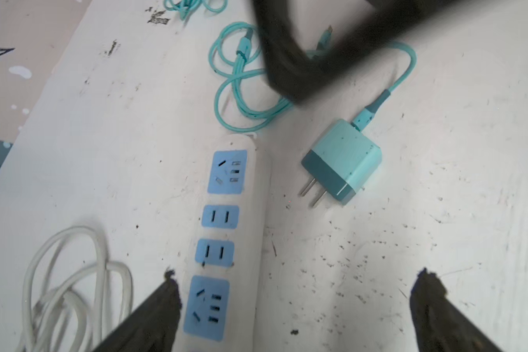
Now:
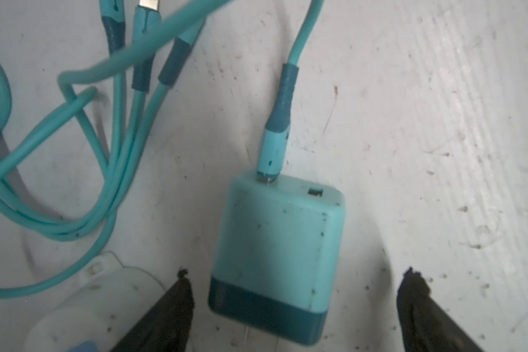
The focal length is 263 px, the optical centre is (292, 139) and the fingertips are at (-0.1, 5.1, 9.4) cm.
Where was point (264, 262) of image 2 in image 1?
[336, 152]
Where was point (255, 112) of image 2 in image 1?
[360, 106]
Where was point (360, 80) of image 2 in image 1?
[417, 116]
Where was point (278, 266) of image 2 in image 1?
[341, 156]
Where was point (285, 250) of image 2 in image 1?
[347, 152]
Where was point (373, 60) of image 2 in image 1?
[427, 111]
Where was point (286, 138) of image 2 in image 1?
[370, 116]
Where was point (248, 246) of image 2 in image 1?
[333, 143]
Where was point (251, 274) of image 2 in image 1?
[328, 155]
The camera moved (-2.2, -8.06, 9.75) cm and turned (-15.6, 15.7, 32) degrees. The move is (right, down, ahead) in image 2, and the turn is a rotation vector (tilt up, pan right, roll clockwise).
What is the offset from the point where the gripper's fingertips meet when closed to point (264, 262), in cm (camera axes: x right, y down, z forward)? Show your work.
In image 1: (336, 152)
Lens distortion: small
Corrected for the turn = (336, 152) rotated by (15.6, -15.7, -32) degrees = (247, 77)
Parallax in y = 77 − 262 = -185 px
Pixels from centre = 77 − 139 = -62 px
Depth = (focal length × move down − pixels from centre × move ahead) ÷ parallax = (263 × (-8.06) − (-62) × 9.75) ÷ (-185) = (-2119.78 − (-604.5)) ÷ (-185) = -1515.28 ÷ (-185) = 8.2 cm
Right of the camera ≈ -0.9 cm
Down from the camera ≈ 3.6 cm
Offset = (right, down, depth) − fingertips = (-0.9, 3.6, 8.2) − (-0.1, 5.1, 9.4) = (-0.8, -1.5, -1.2) cm
Would closing now pinch that exact spot? no
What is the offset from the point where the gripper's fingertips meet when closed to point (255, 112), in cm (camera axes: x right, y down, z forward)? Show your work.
In image 1: (360, 106)
Lens distortion: small
Corrected for the turn = (360, 106) rotated by (15.6, -15.7, -32) degrees = (242, 20)
Parallax in y = 20 − 112 = -92 px
Pixels from centre = 20 − 139 = -119 px
Depth = (focal length × move down − pixels from centre × move ahead) ÷ parallax = (263 × (-8.06) − (-119) × 9.75) ÷ (-92) = (-2119.78 − (-1160.25)) ÷ (-92) = -959.53 ÷ (-92) = 10.4 cm
Right of the camera = (x − centre x) × depth ÷ focal length = (255 − 292) × 10.4 ÷ 263 = -1.5 cm
Down from the camera = (y − centre y) × depth ÷ focal length = (112 − 139) × 10.4 ÷ 263 = -1.1 cm
Offset = (right, down, depth) − fingertips = (-1.5, -1.1, 10.4) − (-0.1, 5.1, 9.4) = (-1.4, -6.2, 1.0) cm
Would closing now pinch that exact spot? no
